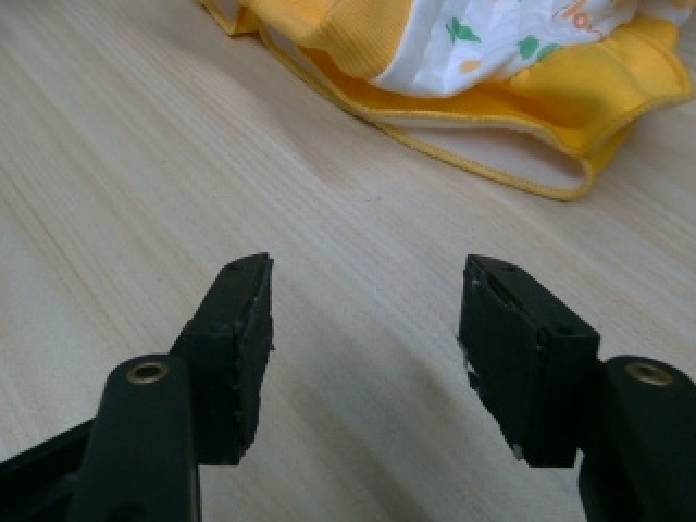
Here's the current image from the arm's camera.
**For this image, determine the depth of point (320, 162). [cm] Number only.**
15.9

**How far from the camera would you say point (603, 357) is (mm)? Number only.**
128

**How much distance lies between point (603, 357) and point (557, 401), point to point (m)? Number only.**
0.067

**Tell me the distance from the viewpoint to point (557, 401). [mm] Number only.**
71

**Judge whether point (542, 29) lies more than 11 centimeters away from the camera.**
yes

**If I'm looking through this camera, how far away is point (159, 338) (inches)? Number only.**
5.0

